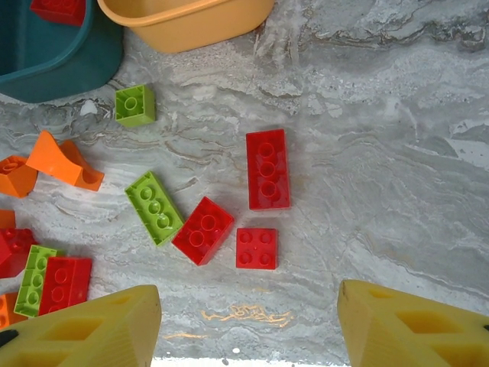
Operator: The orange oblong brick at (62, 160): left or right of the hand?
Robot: left
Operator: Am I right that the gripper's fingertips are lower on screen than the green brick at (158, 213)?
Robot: yes
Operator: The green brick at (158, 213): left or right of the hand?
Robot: left
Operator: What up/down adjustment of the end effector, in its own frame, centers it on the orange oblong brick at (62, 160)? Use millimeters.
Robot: 26 millimeters down
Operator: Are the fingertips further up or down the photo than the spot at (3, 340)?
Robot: up
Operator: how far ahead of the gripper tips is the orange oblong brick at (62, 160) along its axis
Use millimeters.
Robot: 190 millimeters
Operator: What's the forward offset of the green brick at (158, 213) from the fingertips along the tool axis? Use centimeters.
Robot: 16.0 centimeters
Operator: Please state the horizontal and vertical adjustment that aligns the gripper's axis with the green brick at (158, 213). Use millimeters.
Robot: 78 millimeters left, 66 millimeters down
